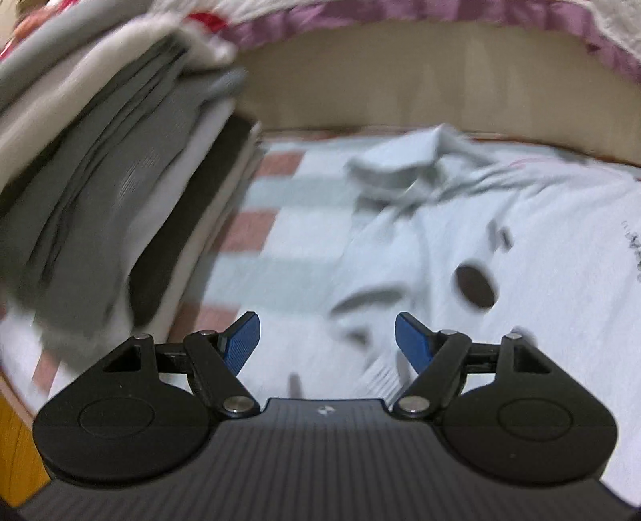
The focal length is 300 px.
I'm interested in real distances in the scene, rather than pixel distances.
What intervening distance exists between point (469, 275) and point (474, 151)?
16.9cm

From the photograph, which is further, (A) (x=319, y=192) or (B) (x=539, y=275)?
(A) (x=319, y=192)

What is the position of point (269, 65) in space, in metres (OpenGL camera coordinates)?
(-0.079, 0.277, -0.380)

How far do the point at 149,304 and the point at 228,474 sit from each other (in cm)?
22.1

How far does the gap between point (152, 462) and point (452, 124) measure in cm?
47.2

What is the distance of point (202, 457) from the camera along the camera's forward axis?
4.2 cm

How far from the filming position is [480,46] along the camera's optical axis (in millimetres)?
285

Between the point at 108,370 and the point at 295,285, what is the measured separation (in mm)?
204

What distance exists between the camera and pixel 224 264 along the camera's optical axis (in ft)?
0.98

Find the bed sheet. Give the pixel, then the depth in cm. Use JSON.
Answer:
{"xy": [277, 225], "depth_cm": 32.3}

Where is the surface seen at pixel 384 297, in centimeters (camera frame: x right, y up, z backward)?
(4.9, -3.6, -23.4)

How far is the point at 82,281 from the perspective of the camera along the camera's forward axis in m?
0.15

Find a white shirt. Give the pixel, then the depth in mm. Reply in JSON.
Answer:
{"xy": [521, 249], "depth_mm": 239}

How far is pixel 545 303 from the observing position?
19.9 cm

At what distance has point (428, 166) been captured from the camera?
0.28 metres

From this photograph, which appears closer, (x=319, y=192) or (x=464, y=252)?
(x=464, y=252)

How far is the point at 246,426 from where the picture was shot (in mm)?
53

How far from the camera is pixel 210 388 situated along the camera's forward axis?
0.07 metres

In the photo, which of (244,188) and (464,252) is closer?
(464,252)
